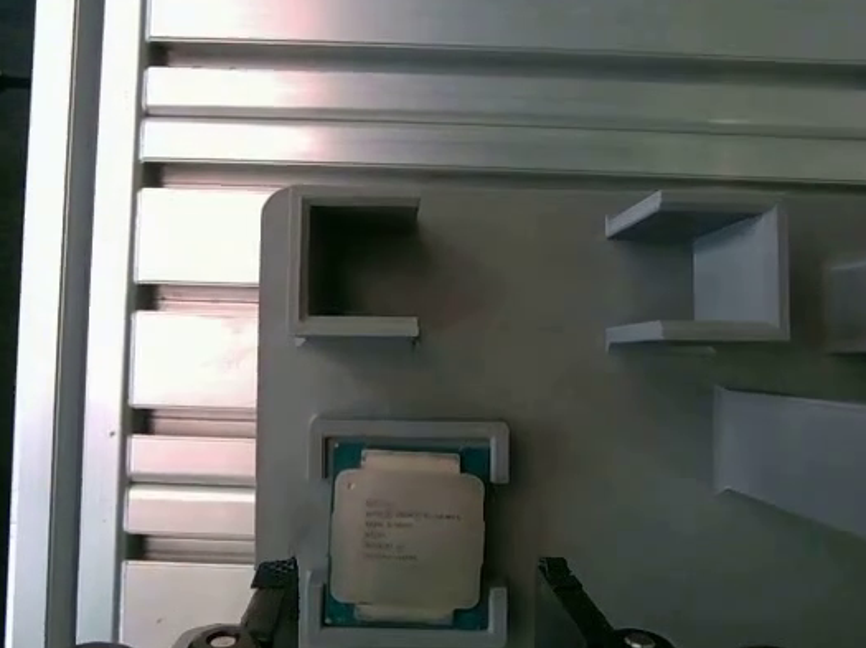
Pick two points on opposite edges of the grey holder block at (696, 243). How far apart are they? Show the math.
True size: about 3.8 cm
Edge pixels: (695, 191), (698, 341)
Size in the image = sqrt((698 - 695)^2 + (341 - 191)^2) = 150 px
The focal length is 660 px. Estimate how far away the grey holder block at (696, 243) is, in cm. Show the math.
Distance from the camera = focal length * true size / size in the image = 660 * 3.8 / 150 = 16.7 cm
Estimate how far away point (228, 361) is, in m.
0.210
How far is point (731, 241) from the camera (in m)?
0.181
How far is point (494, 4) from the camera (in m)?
0.213
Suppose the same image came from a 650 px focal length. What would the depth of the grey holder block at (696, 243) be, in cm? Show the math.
Distance from the camera = focal length * true size / size in the image = 650 * 3.8 / 150 = 16.5 cm
